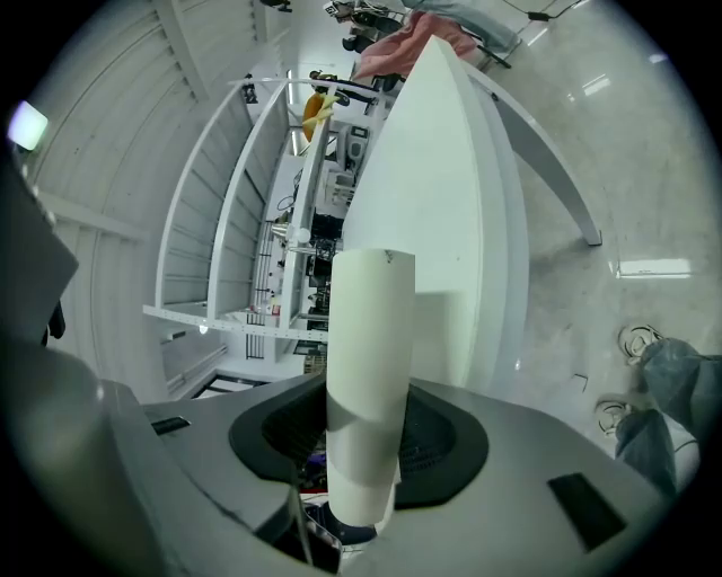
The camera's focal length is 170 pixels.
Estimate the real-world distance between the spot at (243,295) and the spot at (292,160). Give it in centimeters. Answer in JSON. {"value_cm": 357.7}
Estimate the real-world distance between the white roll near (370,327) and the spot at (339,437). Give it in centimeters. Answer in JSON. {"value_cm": 6.9}
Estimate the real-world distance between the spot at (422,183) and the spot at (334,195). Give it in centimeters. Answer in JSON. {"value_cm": 445.2}
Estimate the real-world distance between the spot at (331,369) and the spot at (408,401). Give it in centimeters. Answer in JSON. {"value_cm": 4.6}
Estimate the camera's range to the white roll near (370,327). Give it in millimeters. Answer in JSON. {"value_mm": 78}
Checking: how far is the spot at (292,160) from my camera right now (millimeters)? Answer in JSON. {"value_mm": 3123}
